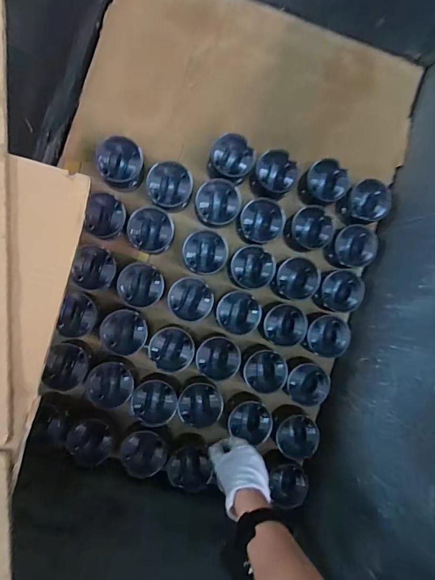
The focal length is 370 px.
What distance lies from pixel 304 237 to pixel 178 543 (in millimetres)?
616

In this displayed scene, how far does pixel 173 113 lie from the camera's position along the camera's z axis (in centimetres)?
82.7

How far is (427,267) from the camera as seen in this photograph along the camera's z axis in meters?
0.65

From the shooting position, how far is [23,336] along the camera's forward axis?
1.080ft

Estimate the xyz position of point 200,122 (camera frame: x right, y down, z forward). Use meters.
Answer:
(-0.037, -0.376, 0.840)

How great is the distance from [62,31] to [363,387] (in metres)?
0.90

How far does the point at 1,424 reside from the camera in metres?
0.32

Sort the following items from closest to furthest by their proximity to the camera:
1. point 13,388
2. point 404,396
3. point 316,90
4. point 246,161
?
point 13,388
point 404,396
point 246,161
point 316,90

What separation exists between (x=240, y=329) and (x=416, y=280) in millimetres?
340

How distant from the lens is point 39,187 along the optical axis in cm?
33.1

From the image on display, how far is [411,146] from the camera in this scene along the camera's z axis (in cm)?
81.5

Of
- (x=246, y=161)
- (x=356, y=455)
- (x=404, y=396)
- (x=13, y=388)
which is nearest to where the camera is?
(x=13, y=388)

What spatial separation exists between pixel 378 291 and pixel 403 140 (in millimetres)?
362

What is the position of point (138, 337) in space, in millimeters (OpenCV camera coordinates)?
(-155, 93, 734)

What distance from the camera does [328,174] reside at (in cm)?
79.5

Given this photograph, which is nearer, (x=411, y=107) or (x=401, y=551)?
(x=401, y=551)

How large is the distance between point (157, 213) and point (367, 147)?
1.631 feet

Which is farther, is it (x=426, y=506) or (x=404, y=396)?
(x=404, y=396)

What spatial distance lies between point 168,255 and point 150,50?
440mm

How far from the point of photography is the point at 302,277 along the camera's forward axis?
785 mm

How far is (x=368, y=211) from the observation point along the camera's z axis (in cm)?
80.1

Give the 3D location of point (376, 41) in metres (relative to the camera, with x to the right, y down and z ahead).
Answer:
(0.353, -0.551, 0.829)

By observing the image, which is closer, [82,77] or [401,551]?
[401,551]
